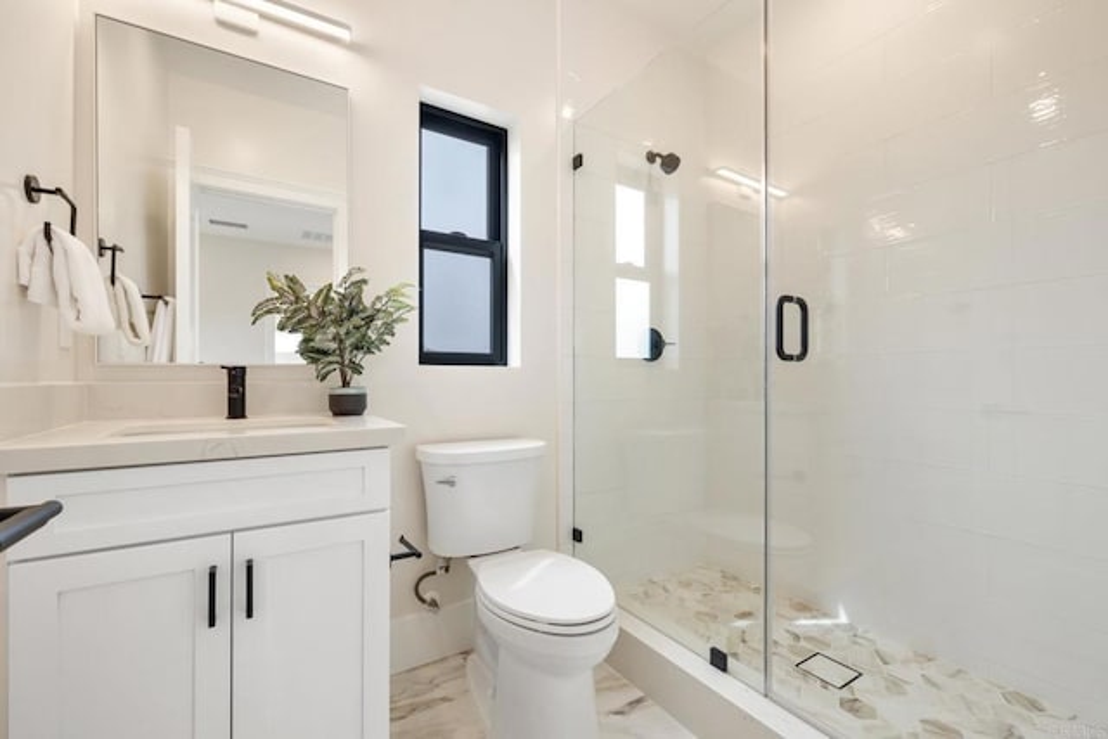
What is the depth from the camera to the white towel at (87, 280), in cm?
103.6
